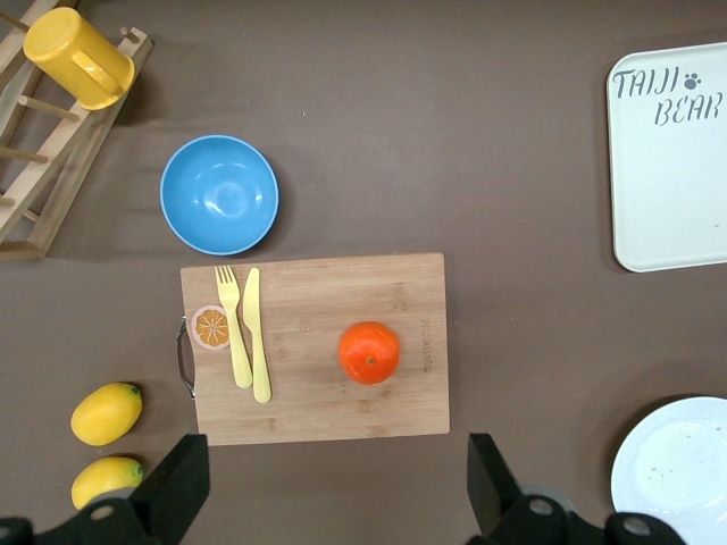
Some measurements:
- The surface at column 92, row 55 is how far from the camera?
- 43.1 cm
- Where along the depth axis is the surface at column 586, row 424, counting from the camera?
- 58.8 cm
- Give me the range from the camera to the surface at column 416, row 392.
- 56.8 cm
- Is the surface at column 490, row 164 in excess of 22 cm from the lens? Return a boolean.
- true
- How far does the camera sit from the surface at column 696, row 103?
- 53.5 cm
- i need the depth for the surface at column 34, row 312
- 56.7 cm
